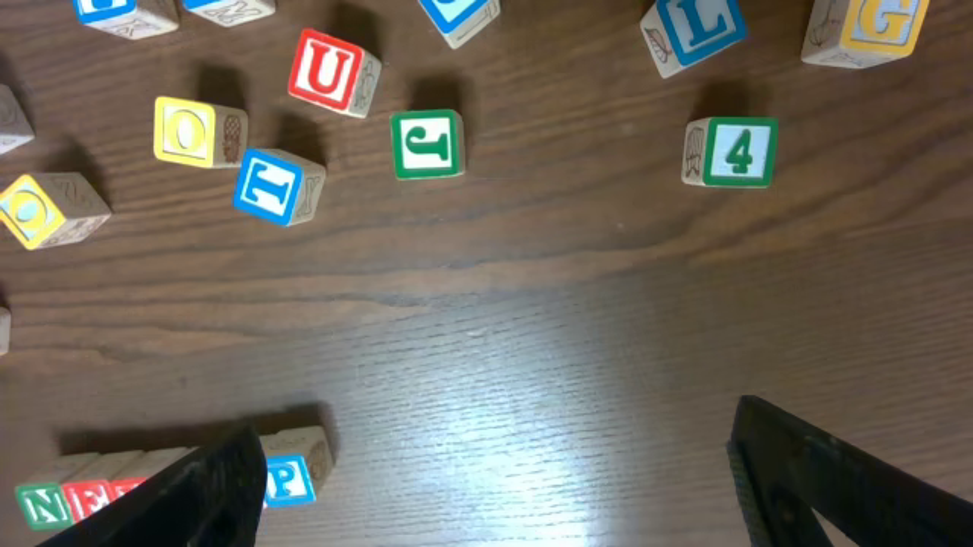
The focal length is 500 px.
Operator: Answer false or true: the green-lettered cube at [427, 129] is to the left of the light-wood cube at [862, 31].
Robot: True
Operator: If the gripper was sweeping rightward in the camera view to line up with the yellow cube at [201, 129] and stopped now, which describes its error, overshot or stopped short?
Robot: Overshot
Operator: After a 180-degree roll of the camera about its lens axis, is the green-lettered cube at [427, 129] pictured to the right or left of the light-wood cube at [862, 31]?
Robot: Right
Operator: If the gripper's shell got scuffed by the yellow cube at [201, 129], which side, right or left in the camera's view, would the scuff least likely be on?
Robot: Right
